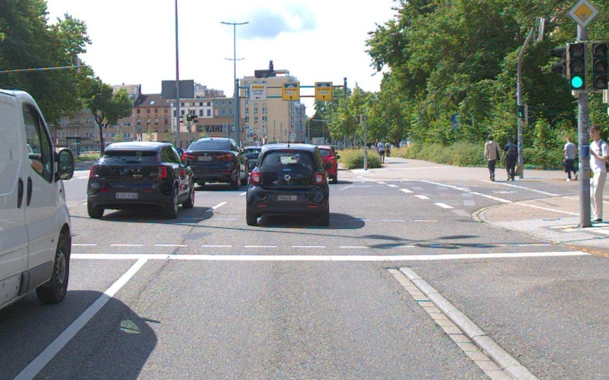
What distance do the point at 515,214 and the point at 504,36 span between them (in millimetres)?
33775

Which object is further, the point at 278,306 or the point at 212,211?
the point at 212,211

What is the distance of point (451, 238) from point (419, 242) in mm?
897

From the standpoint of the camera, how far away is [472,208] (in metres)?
20.9

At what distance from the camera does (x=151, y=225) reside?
16.3 meters

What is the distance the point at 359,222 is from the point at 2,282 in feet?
37.2

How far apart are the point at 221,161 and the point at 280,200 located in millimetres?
11856

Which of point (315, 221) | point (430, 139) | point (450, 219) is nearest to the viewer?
point (315, 221)

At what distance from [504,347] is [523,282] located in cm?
291

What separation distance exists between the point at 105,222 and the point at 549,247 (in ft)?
27.6

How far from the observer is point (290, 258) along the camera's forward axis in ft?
38.1

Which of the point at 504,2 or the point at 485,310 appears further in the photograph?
the point at 504,2

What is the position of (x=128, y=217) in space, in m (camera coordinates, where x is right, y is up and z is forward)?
(-3.65, -0.55, 17.38)

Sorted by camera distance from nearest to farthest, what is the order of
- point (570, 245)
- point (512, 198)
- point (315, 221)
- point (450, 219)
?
point (570, 245), point (315, 221), point (450, 219), point (512, 198)

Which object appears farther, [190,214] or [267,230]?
[190,214]

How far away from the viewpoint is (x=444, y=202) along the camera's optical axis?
22.5 m

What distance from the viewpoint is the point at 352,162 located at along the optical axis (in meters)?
52.6

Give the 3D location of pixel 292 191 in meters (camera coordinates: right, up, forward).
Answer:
(-0.23, -0.03, 16.01)

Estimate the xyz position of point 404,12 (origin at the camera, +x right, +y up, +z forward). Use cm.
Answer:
(912, 1539, 7597)

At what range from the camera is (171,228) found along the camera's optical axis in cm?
1542

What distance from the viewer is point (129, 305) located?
26.5ft

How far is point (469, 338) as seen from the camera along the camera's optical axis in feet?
23.6

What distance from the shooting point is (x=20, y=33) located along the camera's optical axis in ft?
216
